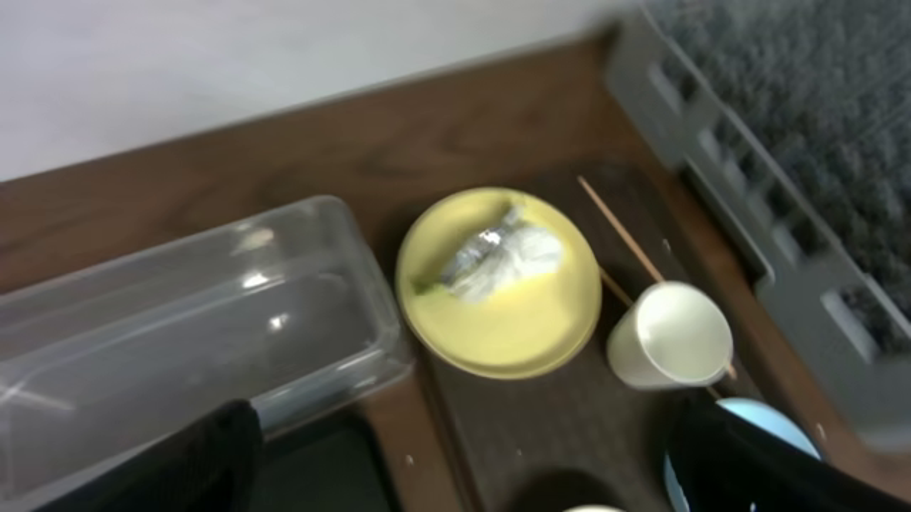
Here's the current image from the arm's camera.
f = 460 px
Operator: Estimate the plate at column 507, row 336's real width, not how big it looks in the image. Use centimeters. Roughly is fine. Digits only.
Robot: 19
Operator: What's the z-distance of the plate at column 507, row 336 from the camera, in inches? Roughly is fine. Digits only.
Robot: 16
